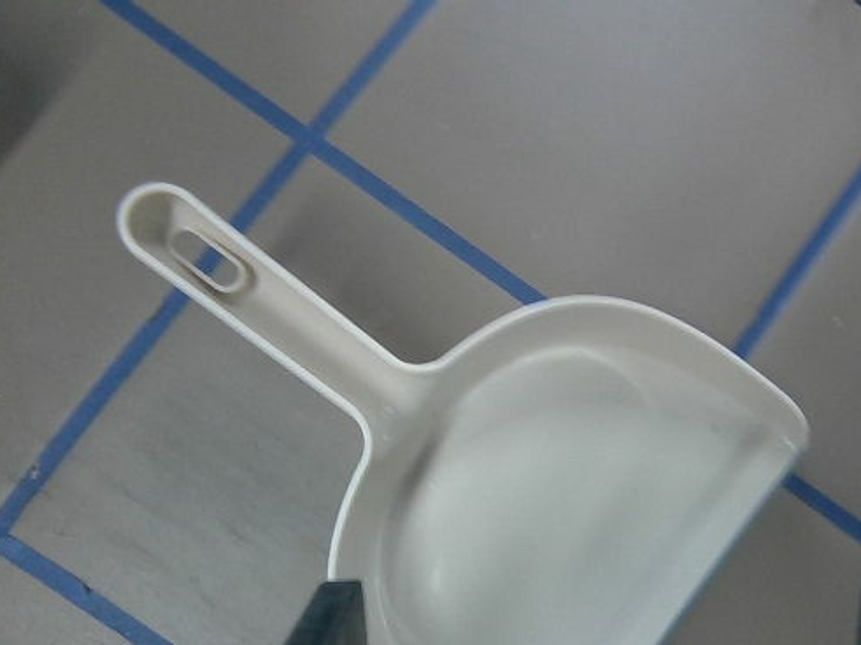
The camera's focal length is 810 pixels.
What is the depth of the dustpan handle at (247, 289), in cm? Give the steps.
Real span ≈ 16.9 cm
Opposite edges: (125, 196), (406, 409)
Span in the image = sqrt((406 - 125)^2 + (409 - 196)^2) = 353 px
Distance from the camera = focal length * real span / span in the image = 810 * 16.9 / 353 = 38.8 cm
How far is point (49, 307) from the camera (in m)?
0.383
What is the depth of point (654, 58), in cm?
43.6
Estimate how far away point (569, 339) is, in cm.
39.7
